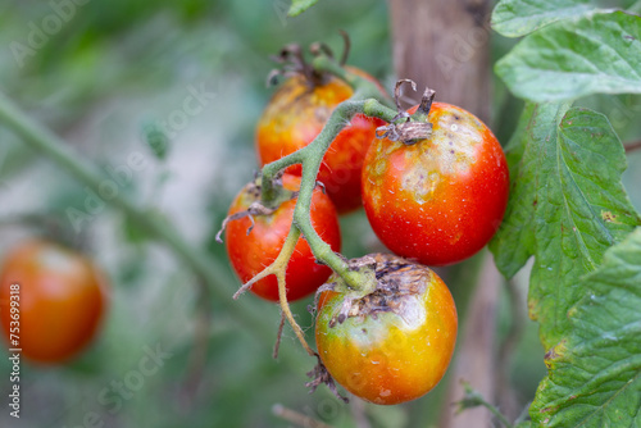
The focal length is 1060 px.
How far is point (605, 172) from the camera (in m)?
0.334
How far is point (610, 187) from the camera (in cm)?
33.3
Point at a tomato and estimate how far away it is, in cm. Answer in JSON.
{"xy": [437, 189], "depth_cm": 34.4}
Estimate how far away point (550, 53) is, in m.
0.298
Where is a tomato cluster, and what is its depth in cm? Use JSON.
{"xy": [400, 212], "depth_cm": 34.8}
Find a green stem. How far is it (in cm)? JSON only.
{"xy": [309, 183], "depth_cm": 34.0}
